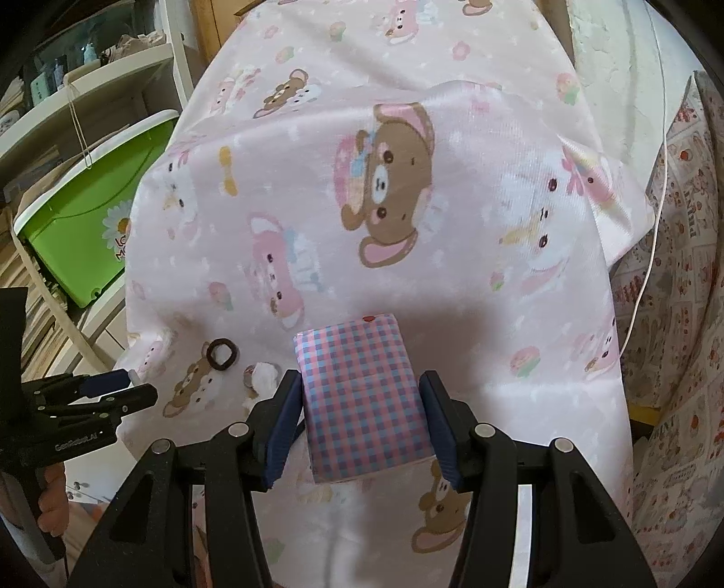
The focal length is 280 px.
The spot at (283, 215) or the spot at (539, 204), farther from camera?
spot at (283, 215)
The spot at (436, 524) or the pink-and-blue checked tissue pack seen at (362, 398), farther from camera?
spot at (436, 524)
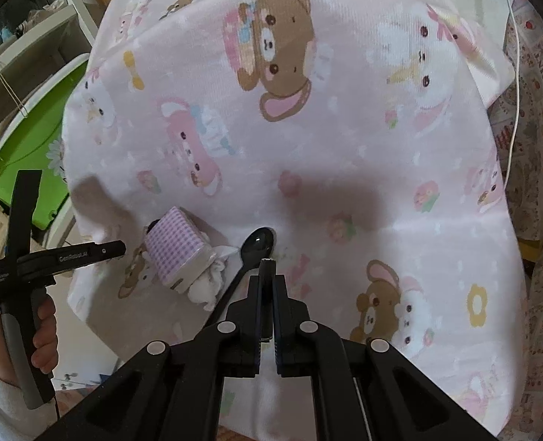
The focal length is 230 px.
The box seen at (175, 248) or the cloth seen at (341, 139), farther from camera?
box
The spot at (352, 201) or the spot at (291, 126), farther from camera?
spot at (352, 201)
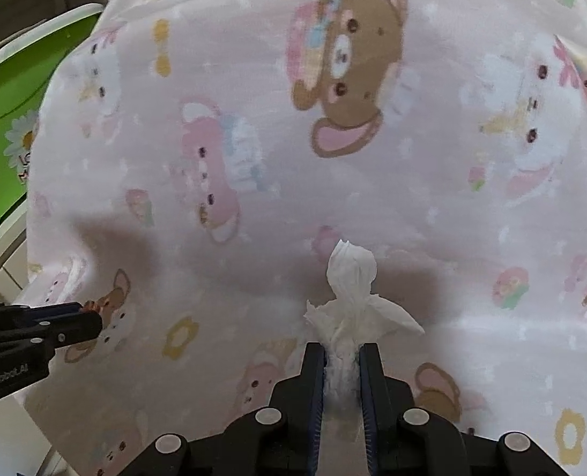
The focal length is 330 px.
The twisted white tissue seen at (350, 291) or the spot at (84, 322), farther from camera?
spot at (84, 322)
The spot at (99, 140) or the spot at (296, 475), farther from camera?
spot at (99, 140)
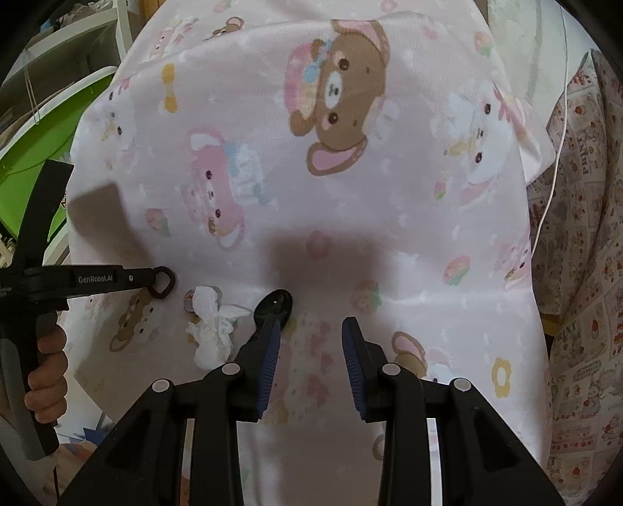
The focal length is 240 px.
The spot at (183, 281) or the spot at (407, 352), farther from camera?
spot at (183, 281)
